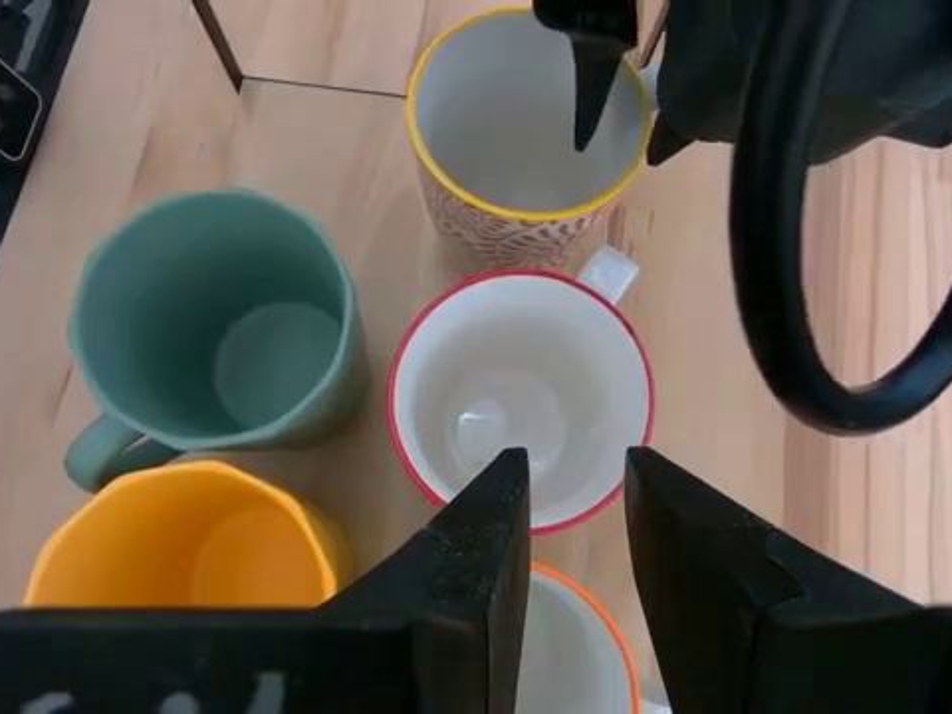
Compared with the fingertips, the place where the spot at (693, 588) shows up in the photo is lower.
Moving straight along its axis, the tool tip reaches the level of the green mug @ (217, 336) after 7 inches.
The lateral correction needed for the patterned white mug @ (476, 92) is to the left.
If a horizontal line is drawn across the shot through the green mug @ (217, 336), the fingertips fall below it.
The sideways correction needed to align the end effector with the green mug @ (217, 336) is 6 inches to the left.
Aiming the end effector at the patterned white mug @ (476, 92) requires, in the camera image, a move up.
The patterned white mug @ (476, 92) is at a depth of 10 inches.
